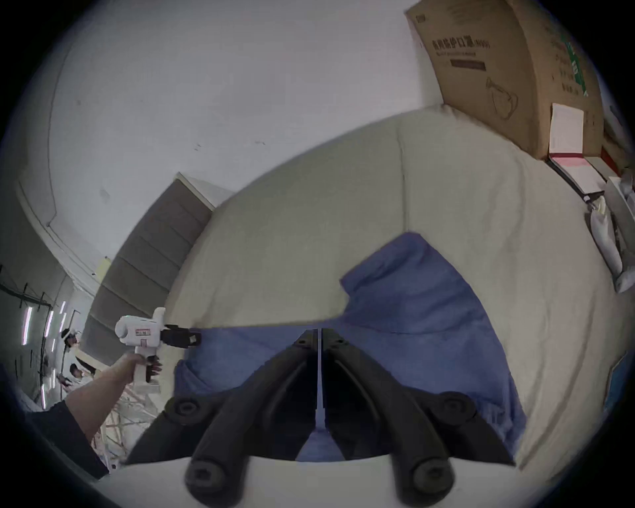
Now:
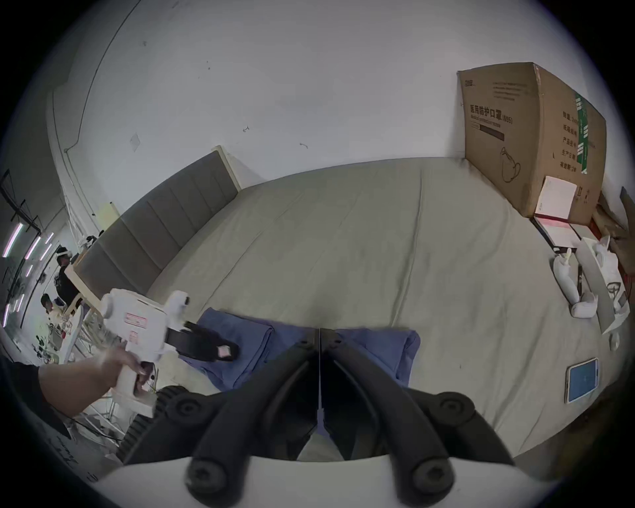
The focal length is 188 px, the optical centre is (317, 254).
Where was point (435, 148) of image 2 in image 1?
[407, 101]
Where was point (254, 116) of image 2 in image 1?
[201, 131]
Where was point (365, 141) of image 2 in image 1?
[325, 116]
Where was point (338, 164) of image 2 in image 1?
[303, 150]
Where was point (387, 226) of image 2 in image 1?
[366, 218]
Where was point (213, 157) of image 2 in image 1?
[176, 186]
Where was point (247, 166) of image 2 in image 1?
[213, 183]
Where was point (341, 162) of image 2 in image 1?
[306, 148]
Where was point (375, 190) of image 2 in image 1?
[346, 171]
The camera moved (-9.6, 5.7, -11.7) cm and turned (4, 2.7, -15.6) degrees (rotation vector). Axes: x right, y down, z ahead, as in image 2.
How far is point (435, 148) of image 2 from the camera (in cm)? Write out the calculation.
Same point in image 1: (407, 101)
Lens distortion: too large to triangulate
Estimated depth ≈ 78.6 cm
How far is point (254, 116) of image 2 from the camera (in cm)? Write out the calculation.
Same point in image 1: (201, 131)
Lens distortion: too large to triangulate
Estimated depth ≈ 89.9 cm
